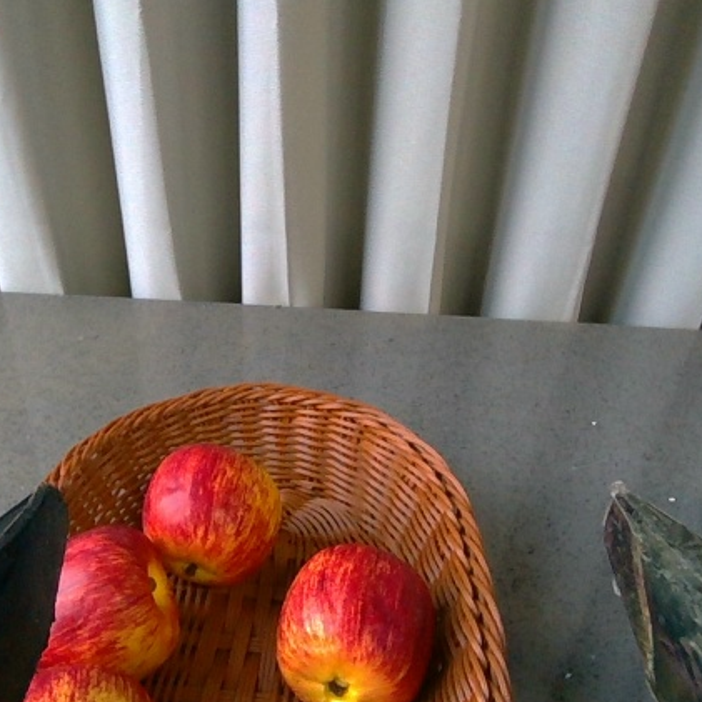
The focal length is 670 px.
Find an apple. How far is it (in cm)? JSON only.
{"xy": [357, 619], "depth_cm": 27.3}
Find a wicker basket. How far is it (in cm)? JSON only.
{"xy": [357, 476], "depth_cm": 41.8}
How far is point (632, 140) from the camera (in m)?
0.587
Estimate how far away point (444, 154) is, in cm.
58.7
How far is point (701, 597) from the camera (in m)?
0.078
